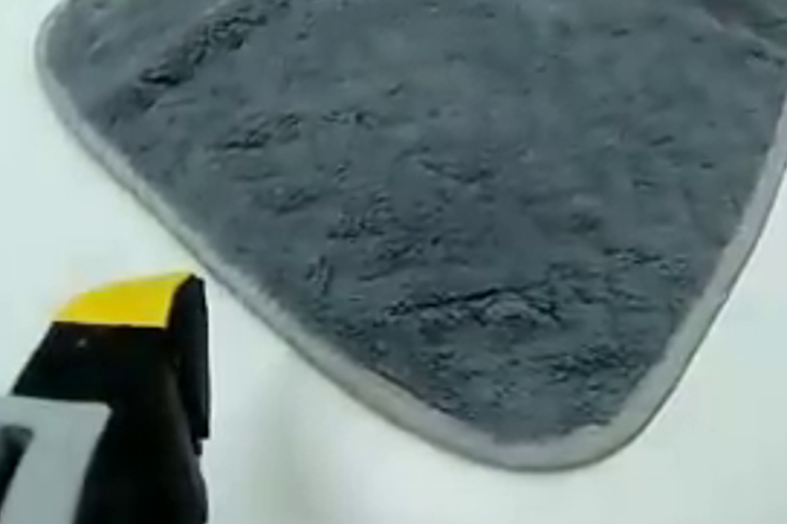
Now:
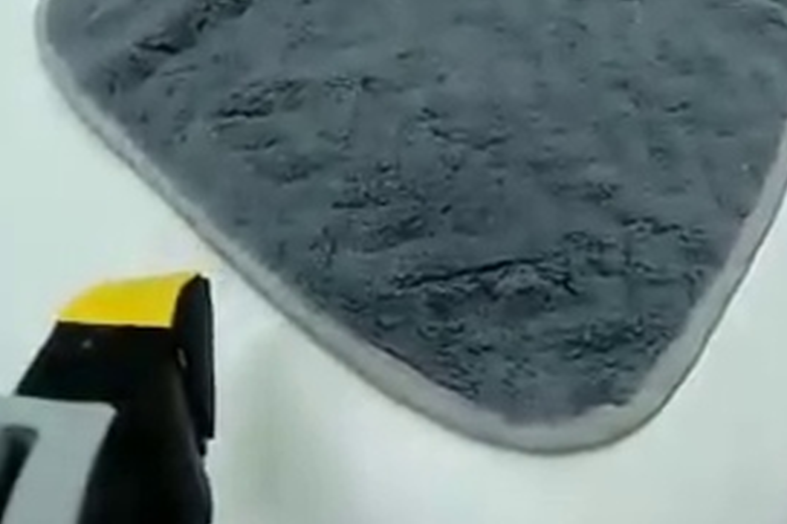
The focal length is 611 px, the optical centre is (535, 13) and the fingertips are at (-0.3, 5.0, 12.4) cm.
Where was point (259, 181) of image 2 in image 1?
[257, 211]
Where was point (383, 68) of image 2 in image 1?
[377, 102]
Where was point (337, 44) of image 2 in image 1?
[332, 79]
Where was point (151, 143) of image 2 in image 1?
[153, 172]
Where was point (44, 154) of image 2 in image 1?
[47, 181]
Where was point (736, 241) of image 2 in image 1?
[716, 269]
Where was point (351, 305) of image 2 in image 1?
[347, 331]
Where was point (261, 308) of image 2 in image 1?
[261, 334]
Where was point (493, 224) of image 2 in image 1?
[482, 254]
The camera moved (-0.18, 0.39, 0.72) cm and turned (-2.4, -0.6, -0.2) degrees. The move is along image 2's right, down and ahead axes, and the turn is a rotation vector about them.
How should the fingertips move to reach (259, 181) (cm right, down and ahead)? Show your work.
Match in image 1: (257, 211)
Lens distortion: too large to triangulate
Depth ≈ 16.1 cm
Right of the camera ≈ -8.1 cm
Down from the camera ≈ 4.9 cm
Offset = (right, down, depth) - fingertips = (-8.1, 4.9, 16.1) - (-0.3, 5.0, 12.4) = (-7.8, -0.1, 3.7) cm
If I closed now, would that point be between the fingertips? no
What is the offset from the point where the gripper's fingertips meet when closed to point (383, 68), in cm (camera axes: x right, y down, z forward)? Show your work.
Match in image 1: (377, 102)
Lens distortion: small
Corrected for the turn = (377, 102) rotated by (2.4, 0.6, 0.2) degrees = (384, 75)
Shift in y = 75 - 68 = 7 px, too small to triangulate
Depth ≈ 20.4 cm
Right of the camera = (x - centre x) × depth / focal length = (383 - 535) × 20.4 / 611 = -5.1 cm
Down from the camera = (y - centre y) × depth / focal length = (68 - 13) × 20.4 / 611 = 1.8 cm
Offset = (right, down, depth) - fingertips = (-5.1, 1.8, 20.4) - (-0.3, 5.0, 12.4) = (-4.8, -3.2, 8.0) cm
If I closed now, would that point be between the fingertips? no
